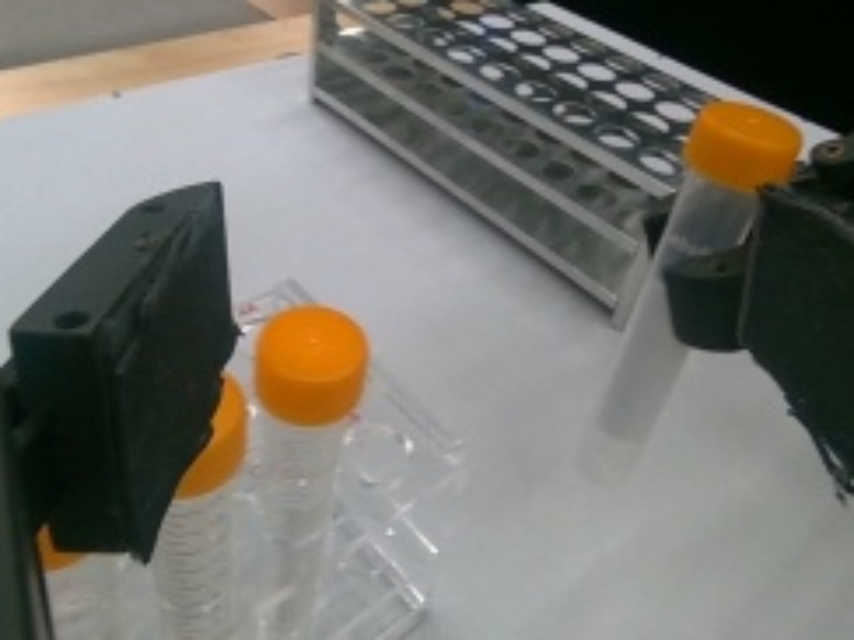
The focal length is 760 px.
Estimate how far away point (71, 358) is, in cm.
6.6
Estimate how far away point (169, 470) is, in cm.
8.0
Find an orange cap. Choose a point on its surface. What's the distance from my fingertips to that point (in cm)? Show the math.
Where the fingertips would meet: pixel (476, 233), depth ≈ 11.2 cm
Orange cap: pixel (313, 340), depth ≈ 13.9 cm
Forward = object depth − fingertip depth = 13.9 − 11.2 = 2.7 cm
Right of the fingertips ≈ -2.7 cm
Down from the fingertips ≈ 2.0 cm
Straight-line distance = √(forward² + right² + down²) = √(2.7² + (-2.7)² + 2.0²) = 4.3 cm
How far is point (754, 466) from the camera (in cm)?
28.0
